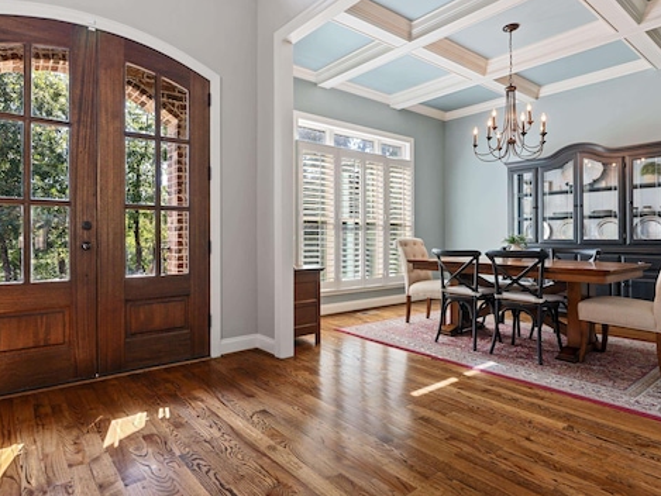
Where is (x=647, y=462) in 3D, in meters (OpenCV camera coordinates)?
(1.39, 0.94, 1.95)

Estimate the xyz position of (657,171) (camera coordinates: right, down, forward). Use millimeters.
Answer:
(3415, -812, 4523)

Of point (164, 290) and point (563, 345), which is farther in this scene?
point (563, 345)

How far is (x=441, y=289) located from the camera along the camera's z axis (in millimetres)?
4109

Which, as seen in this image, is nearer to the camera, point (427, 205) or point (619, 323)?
point (619, 323)

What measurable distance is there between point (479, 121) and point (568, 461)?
5399 mm

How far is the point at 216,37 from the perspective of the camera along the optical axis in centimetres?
337

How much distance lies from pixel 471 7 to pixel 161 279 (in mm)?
3390

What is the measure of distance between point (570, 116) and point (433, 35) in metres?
2.61

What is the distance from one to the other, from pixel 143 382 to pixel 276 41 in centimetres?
281

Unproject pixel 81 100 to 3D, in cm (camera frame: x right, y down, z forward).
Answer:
(-168, -99, 273)

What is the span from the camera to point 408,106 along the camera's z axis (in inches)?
236

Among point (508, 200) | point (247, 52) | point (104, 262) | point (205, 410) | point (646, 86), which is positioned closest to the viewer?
point (205, 410)

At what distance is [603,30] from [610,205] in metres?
1.86

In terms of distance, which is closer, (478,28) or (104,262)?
(104,262)

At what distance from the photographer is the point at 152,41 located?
3.00 meters

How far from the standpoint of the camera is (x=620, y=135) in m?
5.06

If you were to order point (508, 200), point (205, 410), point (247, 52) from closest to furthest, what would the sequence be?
point (205, 410) → point (247, 52) → point (508, 200)

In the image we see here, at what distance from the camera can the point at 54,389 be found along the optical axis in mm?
2671

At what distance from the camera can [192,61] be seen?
126 inches

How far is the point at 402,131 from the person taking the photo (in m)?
6.21

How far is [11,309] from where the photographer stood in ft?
8.32

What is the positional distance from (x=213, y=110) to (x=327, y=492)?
111 inches
